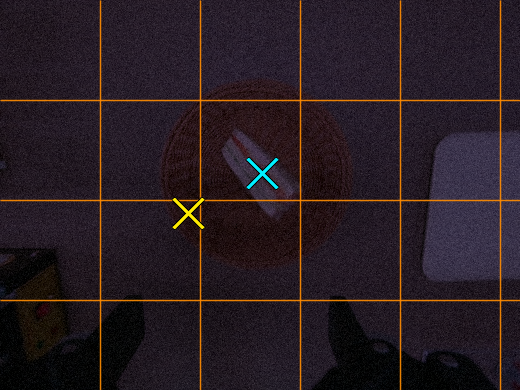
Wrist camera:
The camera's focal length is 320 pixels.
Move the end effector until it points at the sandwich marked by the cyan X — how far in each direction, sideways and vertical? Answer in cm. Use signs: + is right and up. (+1.3, +4.2)
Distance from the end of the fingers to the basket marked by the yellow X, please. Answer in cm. 37.1
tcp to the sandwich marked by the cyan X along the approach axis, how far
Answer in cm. 28.1
